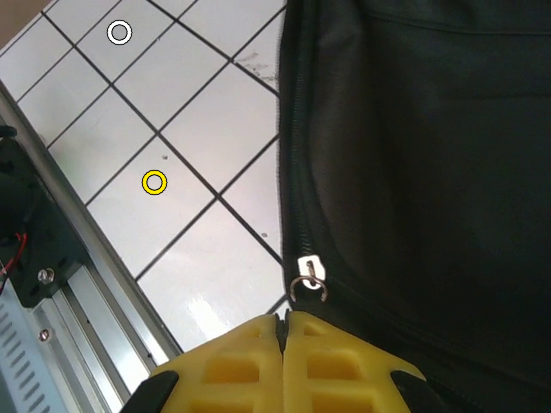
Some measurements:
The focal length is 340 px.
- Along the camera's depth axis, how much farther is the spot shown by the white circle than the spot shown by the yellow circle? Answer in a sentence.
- The offset in depth of the spot shown by the white circle relative to the spot shown by the yellow circle is 0.083 m.
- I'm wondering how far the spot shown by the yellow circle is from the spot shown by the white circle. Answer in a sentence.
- In the real scene, the spot shown by the white circle and the spot shown by the yellow circle are separated by 0.211 m, point to point.
